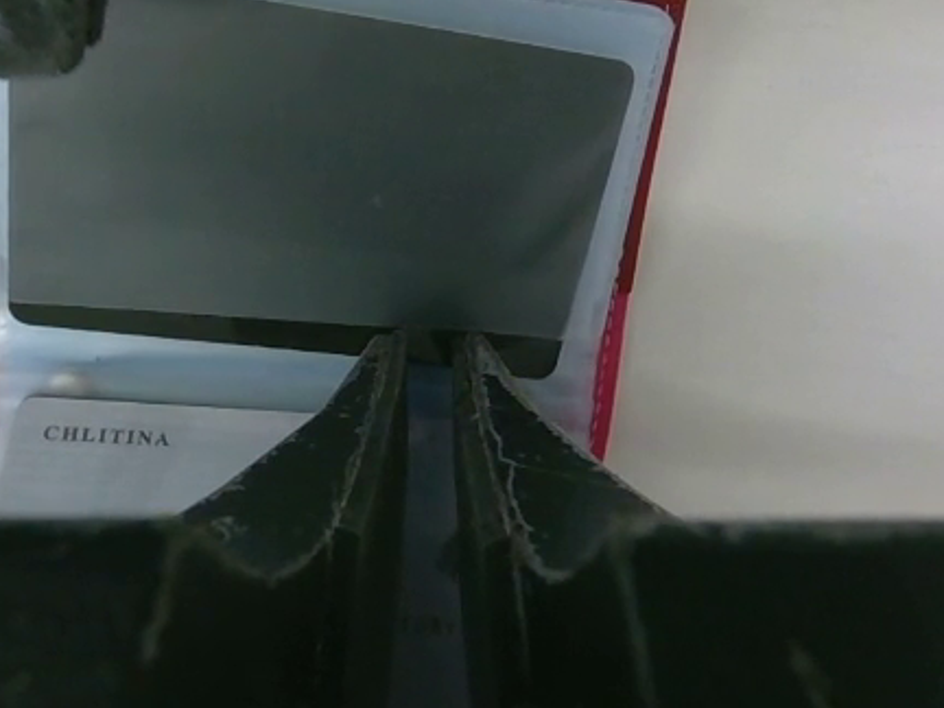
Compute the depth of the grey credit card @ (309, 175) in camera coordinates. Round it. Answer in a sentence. It's 14 centimeters away.
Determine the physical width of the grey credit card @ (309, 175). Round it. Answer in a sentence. I'd say 5 centimeters.
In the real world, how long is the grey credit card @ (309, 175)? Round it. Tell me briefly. 9 centimeters, roughly.
